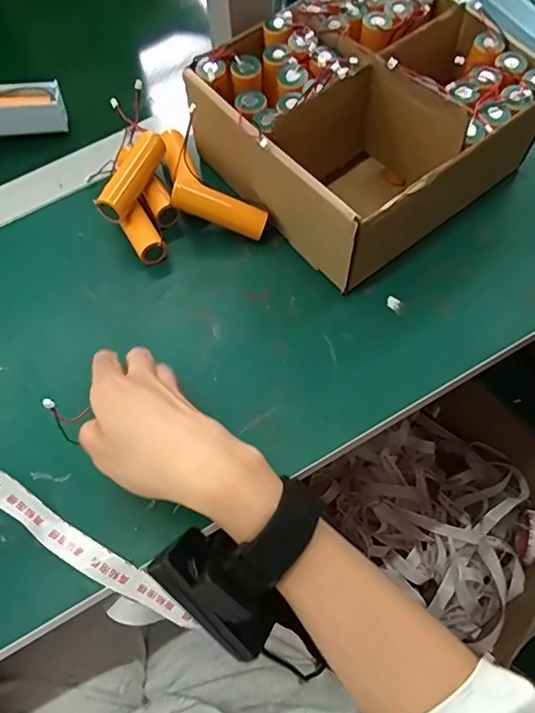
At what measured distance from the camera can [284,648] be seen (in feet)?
1.555

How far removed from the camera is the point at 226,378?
1.177 ft

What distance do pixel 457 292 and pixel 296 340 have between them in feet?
0.418

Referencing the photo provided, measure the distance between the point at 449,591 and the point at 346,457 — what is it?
0.807 ft

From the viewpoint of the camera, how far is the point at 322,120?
0.384m

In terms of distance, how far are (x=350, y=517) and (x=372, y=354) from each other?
463mm

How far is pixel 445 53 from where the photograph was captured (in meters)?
0.385

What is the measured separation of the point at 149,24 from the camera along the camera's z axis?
755 mm

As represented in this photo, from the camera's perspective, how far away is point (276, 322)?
379 millimetres

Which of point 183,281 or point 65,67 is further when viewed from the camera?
point 65,67

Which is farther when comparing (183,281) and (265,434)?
(183,281)

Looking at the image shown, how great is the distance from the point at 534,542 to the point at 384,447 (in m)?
0.269

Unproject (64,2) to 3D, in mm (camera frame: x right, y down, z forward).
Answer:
(-246, -419, 693)

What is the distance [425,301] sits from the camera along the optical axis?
387 mm

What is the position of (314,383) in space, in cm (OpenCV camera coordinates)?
(3.3, 2.2, 35.6)

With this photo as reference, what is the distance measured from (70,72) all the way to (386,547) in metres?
0.809

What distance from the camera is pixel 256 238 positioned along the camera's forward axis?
40.5cm

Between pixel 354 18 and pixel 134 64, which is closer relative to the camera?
pixel 354 18

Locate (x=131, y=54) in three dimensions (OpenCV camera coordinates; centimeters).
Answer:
(-18.8, -40.7, 78.0)

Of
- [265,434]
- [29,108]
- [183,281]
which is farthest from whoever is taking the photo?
[29,108]

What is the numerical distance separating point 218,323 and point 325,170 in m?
0.151

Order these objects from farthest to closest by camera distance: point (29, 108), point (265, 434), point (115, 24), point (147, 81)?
point (147, 81)
point (115, 24)
point (29, 108)
point (265, 434)

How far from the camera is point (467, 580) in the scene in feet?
2.267
